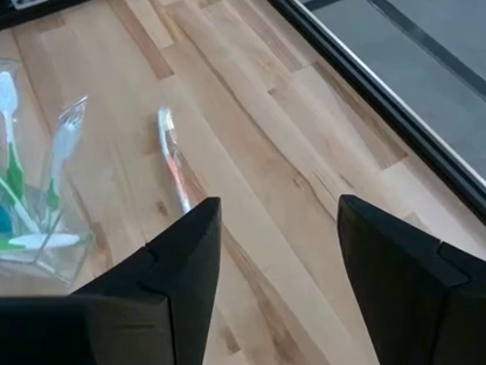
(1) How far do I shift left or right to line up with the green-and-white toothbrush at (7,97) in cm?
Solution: Close to 19.0 cm to the left.
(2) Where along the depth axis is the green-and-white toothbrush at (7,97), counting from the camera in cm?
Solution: 28.1 cm from the camera.
